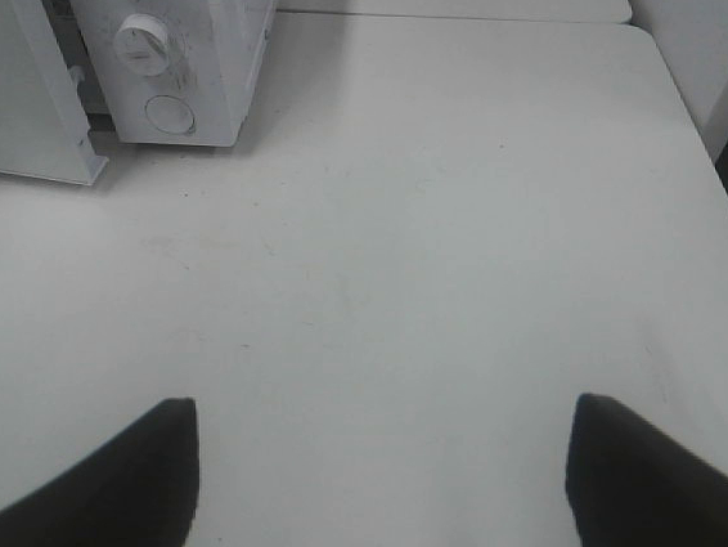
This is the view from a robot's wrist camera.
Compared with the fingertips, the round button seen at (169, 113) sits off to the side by 16cm to the left.
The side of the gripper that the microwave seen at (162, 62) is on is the left.
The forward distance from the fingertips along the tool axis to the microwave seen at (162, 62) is 37cm.
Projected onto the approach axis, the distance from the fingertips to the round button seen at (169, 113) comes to 41cm.
